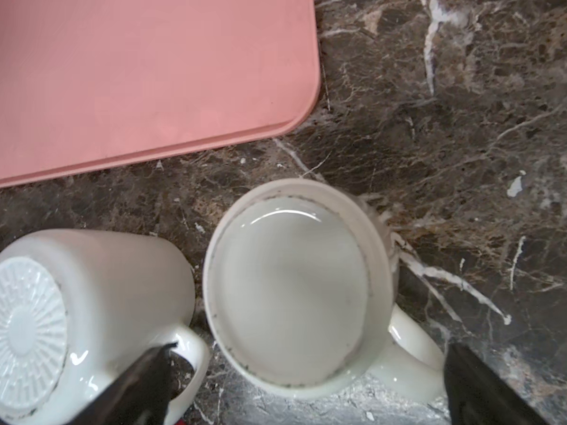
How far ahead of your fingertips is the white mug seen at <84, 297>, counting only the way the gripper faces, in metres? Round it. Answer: Around 0.05 m
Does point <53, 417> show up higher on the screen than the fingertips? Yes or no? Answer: No
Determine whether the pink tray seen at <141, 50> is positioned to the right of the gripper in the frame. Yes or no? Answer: No
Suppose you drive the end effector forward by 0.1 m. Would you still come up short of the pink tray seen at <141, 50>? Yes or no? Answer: Yes
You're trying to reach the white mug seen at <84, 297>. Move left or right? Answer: Left
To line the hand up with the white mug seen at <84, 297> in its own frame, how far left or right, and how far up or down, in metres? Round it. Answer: Left by 0.10 m, then down by 0.03 m
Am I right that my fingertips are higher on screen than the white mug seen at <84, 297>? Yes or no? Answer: No
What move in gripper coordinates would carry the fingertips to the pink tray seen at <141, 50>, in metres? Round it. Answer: Left by 0.13 m, then up by 0.06 m, then forward by 0.22 m
